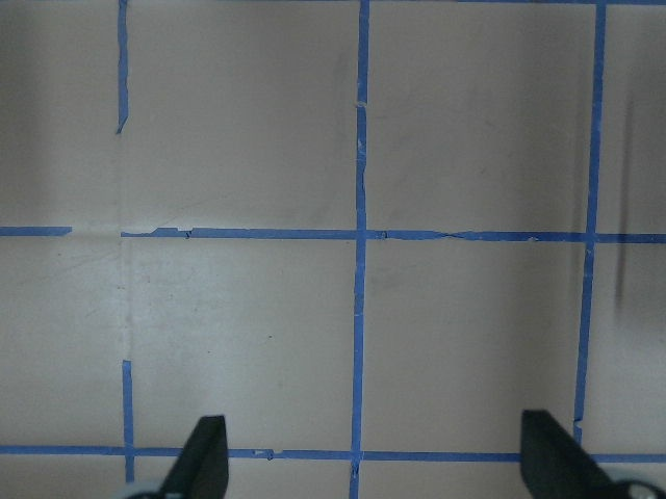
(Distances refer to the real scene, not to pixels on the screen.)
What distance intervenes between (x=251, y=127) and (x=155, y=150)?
10.1 centimetres

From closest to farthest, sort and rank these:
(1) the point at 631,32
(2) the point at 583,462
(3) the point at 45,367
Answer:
(2) the point at 583,462 < (1) the point at 631,32 < (3) the point at 45,367

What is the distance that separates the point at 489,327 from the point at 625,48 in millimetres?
314

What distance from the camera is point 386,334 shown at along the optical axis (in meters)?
0.51

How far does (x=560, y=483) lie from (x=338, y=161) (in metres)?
0.41

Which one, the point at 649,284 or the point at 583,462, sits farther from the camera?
the point at 649,284

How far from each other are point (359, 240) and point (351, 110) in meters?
0.13

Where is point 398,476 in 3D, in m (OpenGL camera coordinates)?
(0.068, -0.247, -0.525)

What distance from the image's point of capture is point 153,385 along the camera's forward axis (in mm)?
518

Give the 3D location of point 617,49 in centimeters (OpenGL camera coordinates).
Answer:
(28.4, 20.1, -48.3)

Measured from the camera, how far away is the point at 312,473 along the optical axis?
0.53m

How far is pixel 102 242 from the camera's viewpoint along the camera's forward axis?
0.51 metres

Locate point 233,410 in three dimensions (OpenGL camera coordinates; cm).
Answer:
(-10.9, -17.3, -52.0)

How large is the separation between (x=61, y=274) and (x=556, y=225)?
1.699ft

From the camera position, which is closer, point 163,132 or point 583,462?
point 583,462

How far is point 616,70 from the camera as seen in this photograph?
48.5 centimetres

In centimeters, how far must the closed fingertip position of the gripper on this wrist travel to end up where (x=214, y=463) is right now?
5.3

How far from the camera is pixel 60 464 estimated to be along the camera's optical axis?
1.728 feet

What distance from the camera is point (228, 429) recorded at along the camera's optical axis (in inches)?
20.55

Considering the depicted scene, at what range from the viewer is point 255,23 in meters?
0.48

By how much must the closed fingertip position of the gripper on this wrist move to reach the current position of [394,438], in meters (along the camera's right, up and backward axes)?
(0.053, -0.146, -0.361)

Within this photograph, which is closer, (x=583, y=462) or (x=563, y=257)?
(x=583, y=462)

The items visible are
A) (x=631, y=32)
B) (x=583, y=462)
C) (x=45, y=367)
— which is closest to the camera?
(x=583, y=462)

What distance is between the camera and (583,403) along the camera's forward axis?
0.52 m

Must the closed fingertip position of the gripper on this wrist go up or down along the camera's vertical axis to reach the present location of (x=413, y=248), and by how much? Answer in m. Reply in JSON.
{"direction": "up", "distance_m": 0.058}

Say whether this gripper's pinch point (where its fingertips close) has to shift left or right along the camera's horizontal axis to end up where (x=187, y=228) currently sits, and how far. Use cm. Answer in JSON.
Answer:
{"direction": "left", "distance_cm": 16.5}

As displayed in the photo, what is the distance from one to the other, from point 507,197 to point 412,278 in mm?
128
